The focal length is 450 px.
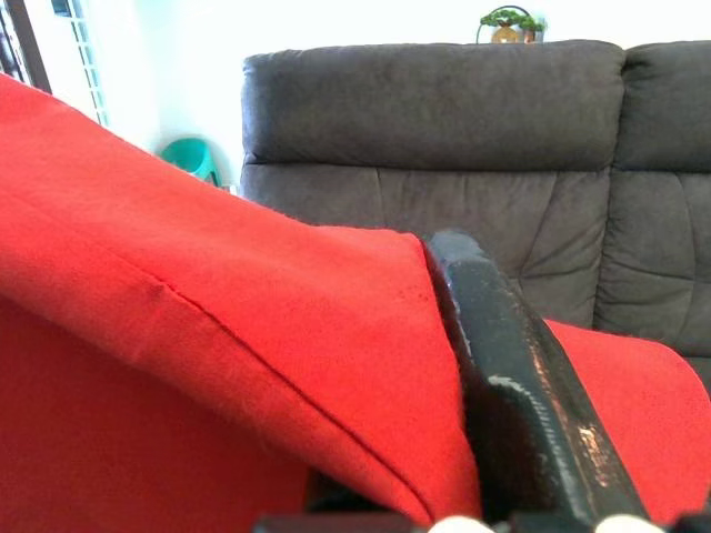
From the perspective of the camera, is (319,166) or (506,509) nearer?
(506,509)

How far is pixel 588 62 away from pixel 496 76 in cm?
15.5

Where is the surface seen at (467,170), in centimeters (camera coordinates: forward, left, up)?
(81.0, -20.2, 15.9)

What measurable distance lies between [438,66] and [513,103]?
143 mm

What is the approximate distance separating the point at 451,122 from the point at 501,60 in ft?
0.426

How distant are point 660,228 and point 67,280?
925 mm

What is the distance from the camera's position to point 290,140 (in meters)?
0.837

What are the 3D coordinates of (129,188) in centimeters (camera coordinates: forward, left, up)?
(7.6, 3.8, 1.2)

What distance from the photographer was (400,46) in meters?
0.790

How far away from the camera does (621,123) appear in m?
0.770

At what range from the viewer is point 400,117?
2.564 feet

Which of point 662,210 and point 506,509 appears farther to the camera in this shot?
point 662,210

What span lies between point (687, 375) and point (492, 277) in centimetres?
5.5

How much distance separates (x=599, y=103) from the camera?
2.468ft

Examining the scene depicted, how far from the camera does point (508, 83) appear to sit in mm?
751

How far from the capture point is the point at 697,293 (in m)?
0.782

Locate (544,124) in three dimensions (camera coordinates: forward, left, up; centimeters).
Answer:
(76.0, -32.3, 22.7)

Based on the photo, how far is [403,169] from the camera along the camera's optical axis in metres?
0.823

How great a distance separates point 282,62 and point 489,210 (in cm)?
46.4

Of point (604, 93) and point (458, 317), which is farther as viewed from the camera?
point (604, 93)

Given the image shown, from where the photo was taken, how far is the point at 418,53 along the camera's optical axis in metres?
0.773
